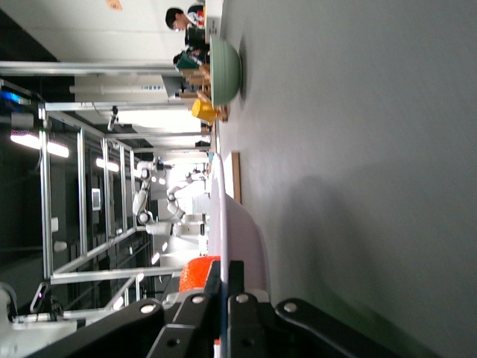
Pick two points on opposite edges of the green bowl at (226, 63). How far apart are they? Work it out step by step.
True size ≈ 11.7 cm
Edges: (226, 40), (226, 104)
Size in pixels = 104 - 40 = 64 px
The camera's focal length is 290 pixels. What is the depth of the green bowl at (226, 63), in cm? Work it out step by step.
Distance from the camera = focal length * true size / size in pixels = 290 * 11.7 / 64 = 53.0 cm
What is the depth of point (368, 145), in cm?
13.0
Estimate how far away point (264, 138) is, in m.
0.359
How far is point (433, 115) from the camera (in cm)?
9.2
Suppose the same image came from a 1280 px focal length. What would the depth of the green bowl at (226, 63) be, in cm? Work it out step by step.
Distance from the camera = focal length * true size / size in pixels = 1280 * 11.7 / 64 = 234.0 cm
